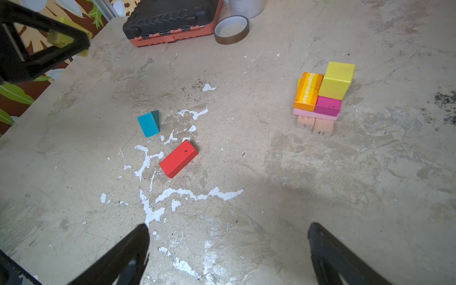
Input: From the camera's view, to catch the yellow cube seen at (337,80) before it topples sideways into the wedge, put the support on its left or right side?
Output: left
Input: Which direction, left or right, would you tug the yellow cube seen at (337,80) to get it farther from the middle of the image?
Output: right
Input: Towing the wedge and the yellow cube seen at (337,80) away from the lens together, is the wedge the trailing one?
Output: no
